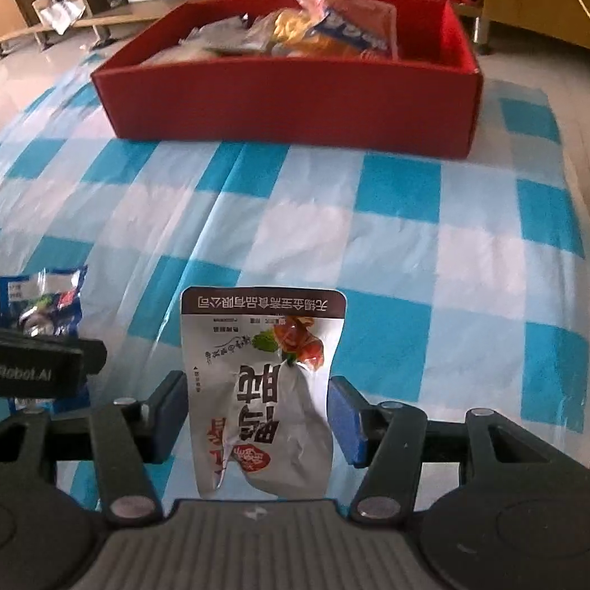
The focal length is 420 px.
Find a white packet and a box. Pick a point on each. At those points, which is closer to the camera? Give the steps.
White packet: at (258, 348), depth ≈ 14.8 cm
Box: at (418, 104), depth ≈ 23.7 cm
Comparison: 14.8 < 23.7
Closer to the camera: white packet
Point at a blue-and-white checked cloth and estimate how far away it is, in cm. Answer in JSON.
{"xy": [468, 269], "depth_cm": 22.0}
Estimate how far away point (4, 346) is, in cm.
11.8
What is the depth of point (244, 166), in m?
0.29
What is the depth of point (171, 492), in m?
0.19
